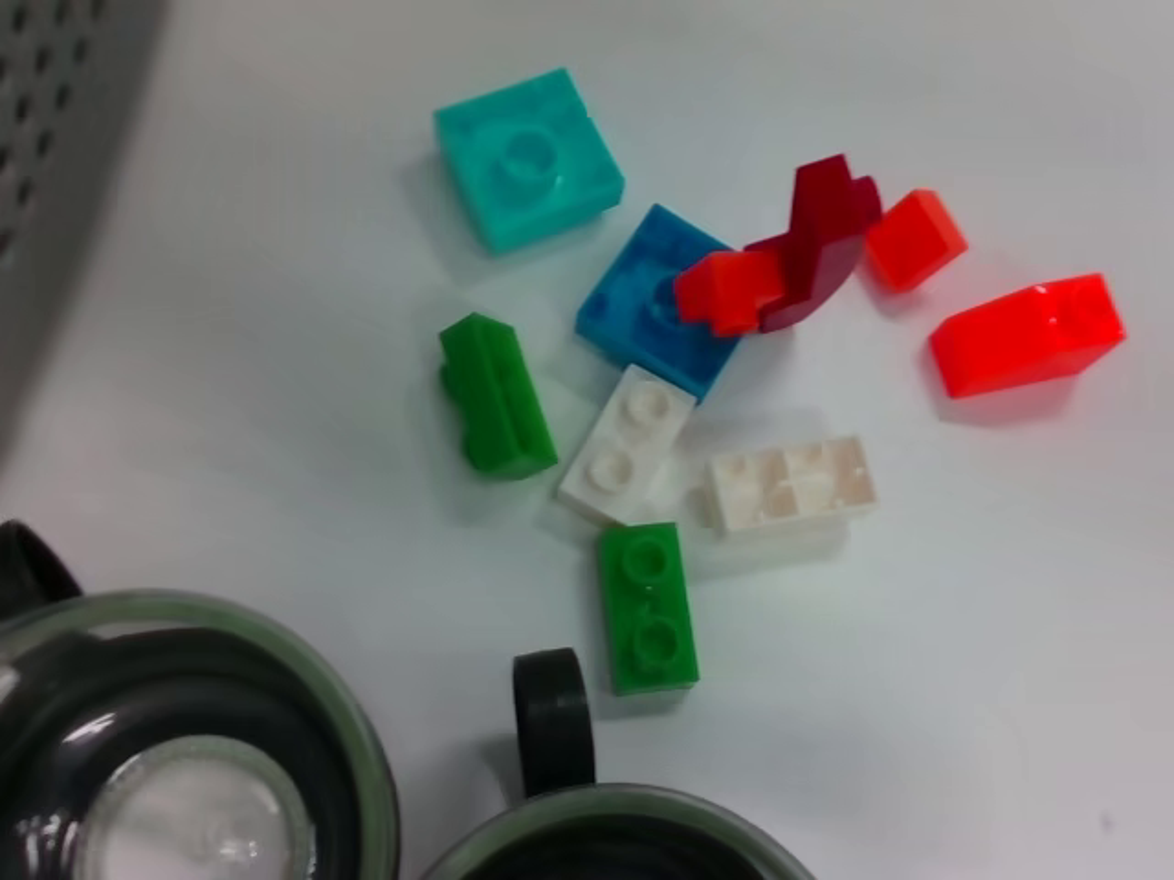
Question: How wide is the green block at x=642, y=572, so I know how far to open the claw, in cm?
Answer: 1.5 cm

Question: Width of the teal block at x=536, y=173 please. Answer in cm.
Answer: 3.3 cm

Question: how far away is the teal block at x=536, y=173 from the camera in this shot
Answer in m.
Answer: 0.241 m

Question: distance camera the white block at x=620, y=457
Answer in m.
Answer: 0.221 m

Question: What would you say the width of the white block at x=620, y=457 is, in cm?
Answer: 1.5 cm

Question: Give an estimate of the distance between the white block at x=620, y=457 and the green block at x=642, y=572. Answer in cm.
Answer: 2.4 cm

